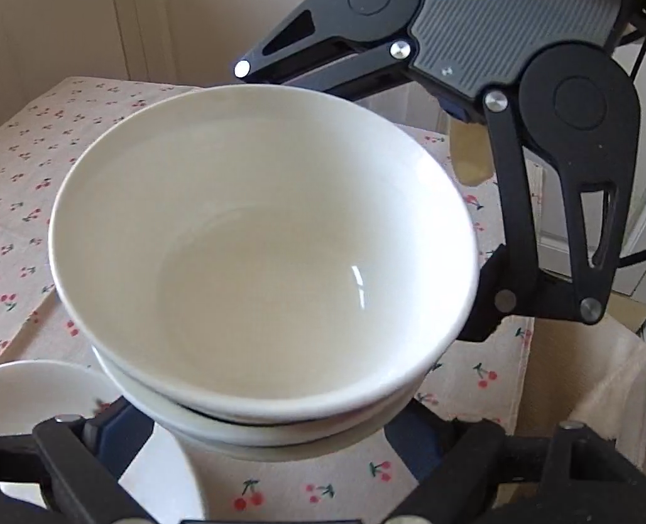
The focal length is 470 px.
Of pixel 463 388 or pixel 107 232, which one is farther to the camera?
pixel 463 388

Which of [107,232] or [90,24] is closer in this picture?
[107,232]

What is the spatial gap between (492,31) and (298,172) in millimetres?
84

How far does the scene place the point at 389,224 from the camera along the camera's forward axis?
146 mm

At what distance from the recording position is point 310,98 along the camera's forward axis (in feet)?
0.473

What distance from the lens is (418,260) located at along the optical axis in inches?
5.31

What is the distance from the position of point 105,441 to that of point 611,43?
0.605 ft

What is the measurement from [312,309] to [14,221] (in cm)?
32.4

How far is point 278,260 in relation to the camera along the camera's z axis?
0.153 metres

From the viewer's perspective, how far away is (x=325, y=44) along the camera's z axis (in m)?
0.172

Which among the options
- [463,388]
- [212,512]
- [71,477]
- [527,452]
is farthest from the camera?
[463,388]

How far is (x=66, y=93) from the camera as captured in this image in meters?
0.504

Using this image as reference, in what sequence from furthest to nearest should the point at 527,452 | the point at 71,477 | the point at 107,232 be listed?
1. the point at 107,232
2. the point at 527,452
3. the point at 71,477

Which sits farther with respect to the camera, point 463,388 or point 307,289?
point 463,388

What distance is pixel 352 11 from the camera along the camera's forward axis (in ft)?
0.535

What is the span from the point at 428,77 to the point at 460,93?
13 millimetres

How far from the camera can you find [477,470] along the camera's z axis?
0.078m

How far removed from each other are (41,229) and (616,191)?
0.379 meters

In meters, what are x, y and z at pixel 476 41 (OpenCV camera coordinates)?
(0.054, -0.075, 0.142)

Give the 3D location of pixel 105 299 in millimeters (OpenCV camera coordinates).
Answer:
(-55, 9, 111)

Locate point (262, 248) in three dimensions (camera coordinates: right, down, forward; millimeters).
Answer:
(-20, -4, 154)

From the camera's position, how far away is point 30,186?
0.371 m

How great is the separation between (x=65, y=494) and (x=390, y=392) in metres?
0.063
